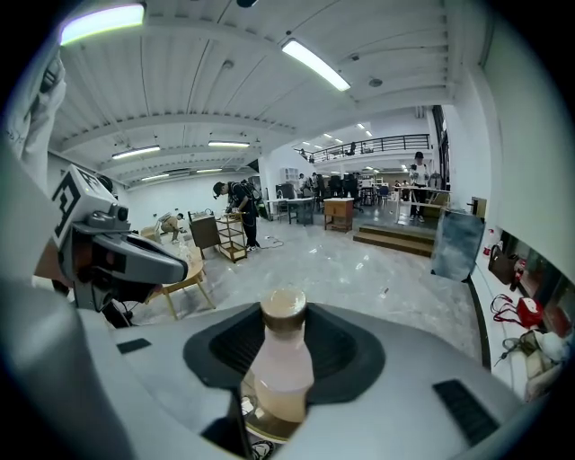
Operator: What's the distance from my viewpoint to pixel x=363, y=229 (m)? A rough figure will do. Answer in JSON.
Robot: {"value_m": 2.58}
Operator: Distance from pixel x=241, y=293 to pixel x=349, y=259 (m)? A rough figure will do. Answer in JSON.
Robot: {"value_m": 1.54}
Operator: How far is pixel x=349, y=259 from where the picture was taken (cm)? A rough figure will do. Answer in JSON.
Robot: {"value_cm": 188}
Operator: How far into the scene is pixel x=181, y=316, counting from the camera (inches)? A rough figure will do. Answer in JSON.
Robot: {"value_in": 41}
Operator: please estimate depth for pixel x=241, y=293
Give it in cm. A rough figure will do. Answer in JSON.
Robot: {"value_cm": 141}
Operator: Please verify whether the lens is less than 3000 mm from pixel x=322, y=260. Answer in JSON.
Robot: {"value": true}
